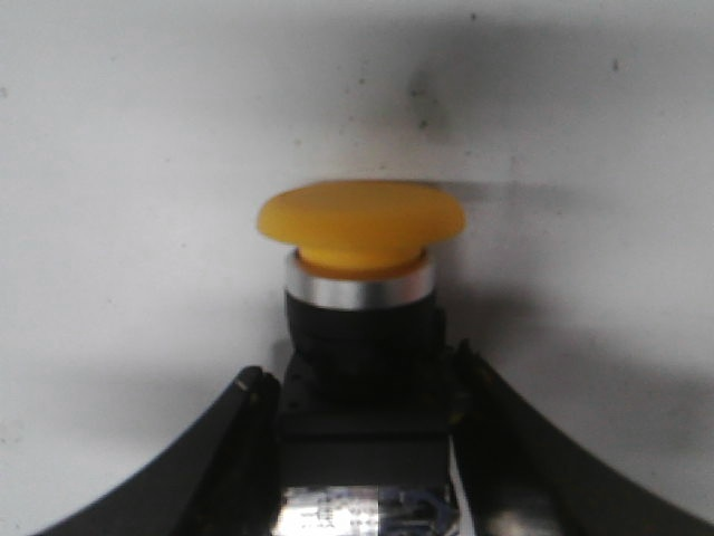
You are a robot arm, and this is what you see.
Out of the surface at <476, 58> and the surface at <642, 470>, which one is the farther away?
It's the surface at <642, 470>.
How far from the camera would you say the surface at <704, 411> is?
128 mm from the camera.
Distance of the surface at <483, 341> from the lens?
The surface at <483, 341> sits about 127 mm away.
Is the surface at <426, 284> less than 80 mm from the camera? Yes or no?
No
how far away is the surface at <476, 58> from the surface at <704, 411>
Approximately 96 mm.
distance camera the surface at <440, 212>
94 mm.
What's the depth of the surface at <195, 34> in this frame?
Close to 113 mm.
